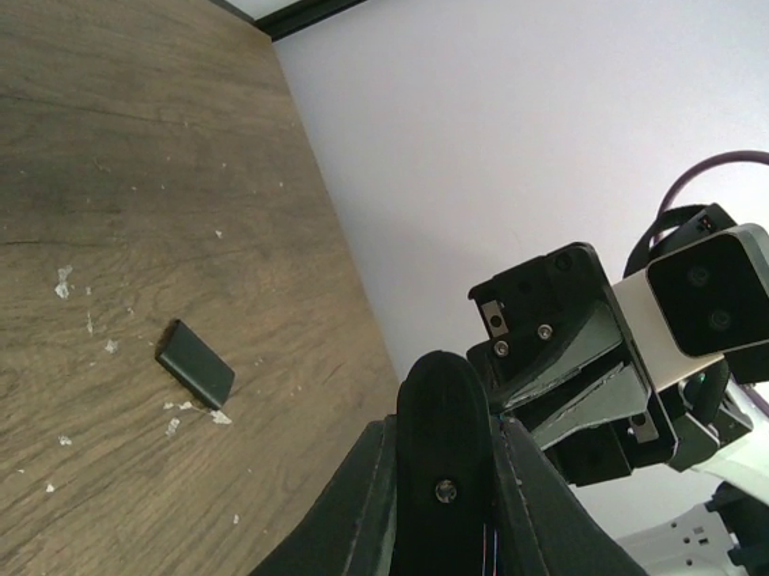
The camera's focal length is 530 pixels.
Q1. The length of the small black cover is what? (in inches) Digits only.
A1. 2.6

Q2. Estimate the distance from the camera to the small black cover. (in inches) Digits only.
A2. 14.6

